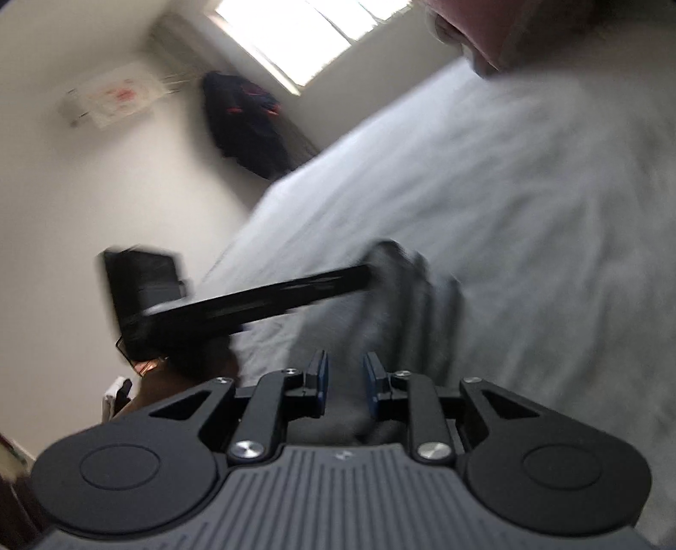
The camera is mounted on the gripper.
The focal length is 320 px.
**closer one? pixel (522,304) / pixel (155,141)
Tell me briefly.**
I'd say pixel (522,304).

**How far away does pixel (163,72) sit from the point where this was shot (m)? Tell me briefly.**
It's roughly 2.11m from the lens.

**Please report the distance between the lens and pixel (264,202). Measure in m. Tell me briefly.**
Estimated at 1.81m.

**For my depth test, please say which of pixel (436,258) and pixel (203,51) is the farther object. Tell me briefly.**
Pixel (203,51), it's more distant.

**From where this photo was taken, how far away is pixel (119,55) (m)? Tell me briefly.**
Around 1.80m.

